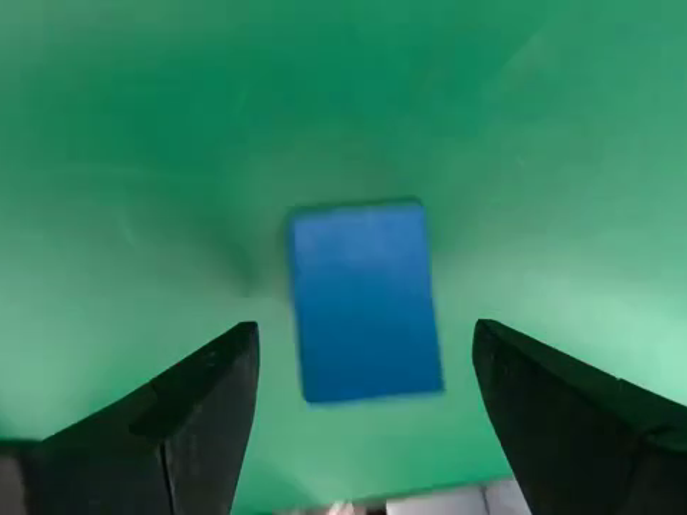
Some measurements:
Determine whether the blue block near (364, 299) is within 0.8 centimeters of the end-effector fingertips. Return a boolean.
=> false
